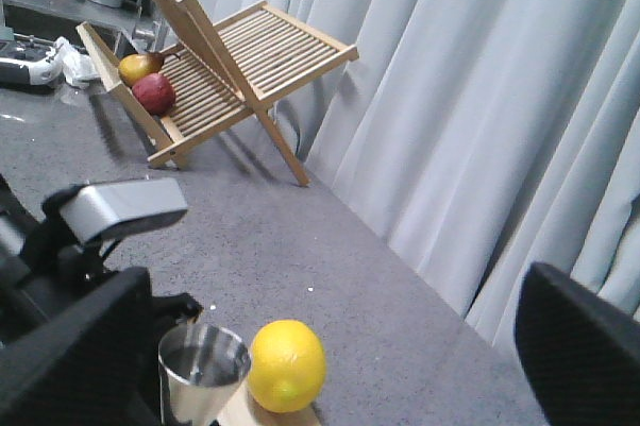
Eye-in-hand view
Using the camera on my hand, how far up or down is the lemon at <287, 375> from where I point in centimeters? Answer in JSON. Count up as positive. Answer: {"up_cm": -21.9}
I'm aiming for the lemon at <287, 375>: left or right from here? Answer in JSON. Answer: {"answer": "left"}
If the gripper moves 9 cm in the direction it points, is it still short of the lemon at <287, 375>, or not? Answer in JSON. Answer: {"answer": true}
